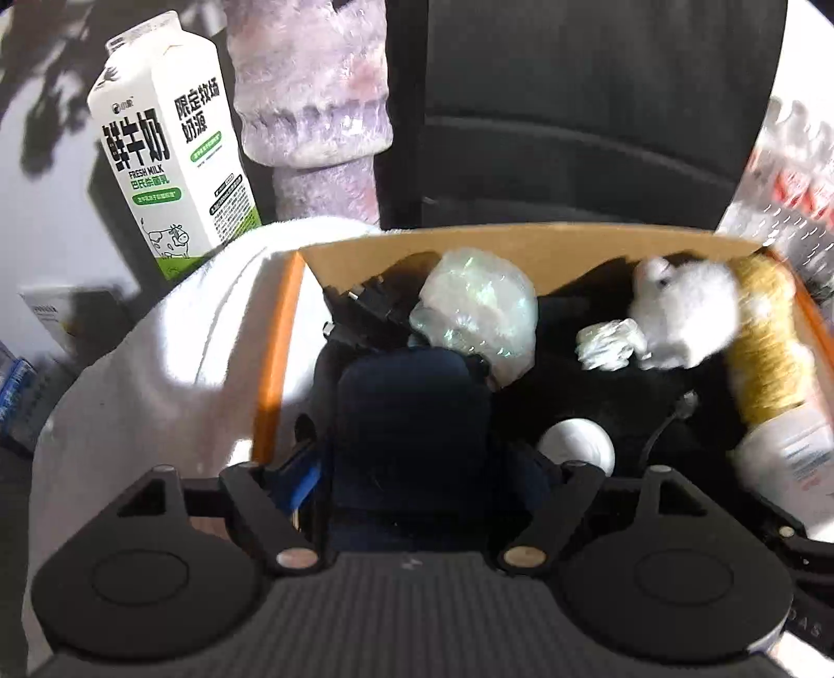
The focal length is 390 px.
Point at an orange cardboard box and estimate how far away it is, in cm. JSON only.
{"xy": [277, 335], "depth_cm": 15.7}
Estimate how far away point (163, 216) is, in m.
0.223
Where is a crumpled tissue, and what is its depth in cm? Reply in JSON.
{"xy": [611, 340], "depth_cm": 17.6}
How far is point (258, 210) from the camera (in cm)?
30.9
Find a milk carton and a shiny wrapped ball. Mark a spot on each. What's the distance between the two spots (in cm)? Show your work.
Milk carton: pixel (168, 140), depth ≈ 17.7 cm
Shiny wrapped ball: pixel (479, 312), depth ≈ 16.1 cm
Difference across the image ≈ 20.9 cm
Depth difference = 17.7 - 16.1 = 1.6 cm
Distance = sqrt(difference across the image^2 + depth difference^2) = sqrt(20.9^2 + 1.6^2) = 21.0 cm
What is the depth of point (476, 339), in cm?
16.0
